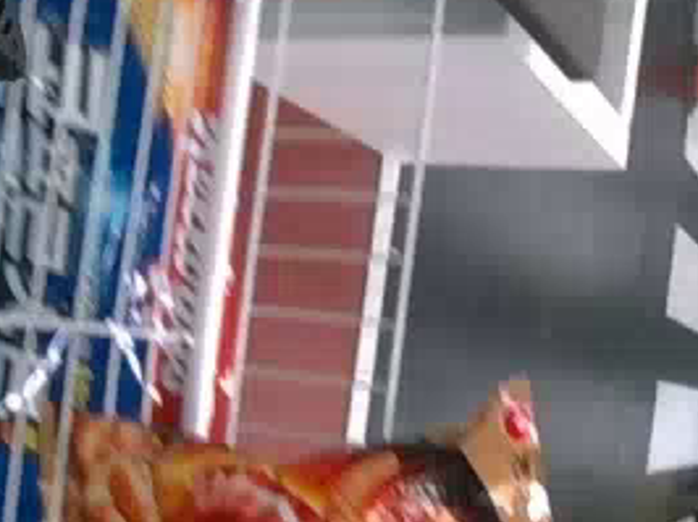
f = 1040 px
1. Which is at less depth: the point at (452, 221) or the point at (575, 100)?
The point at (575, 100)
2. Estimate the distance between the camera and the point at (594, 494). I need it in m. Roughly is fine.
~4.8 m
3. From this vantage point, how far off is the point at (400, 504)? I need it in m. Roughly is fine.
~0.4 m
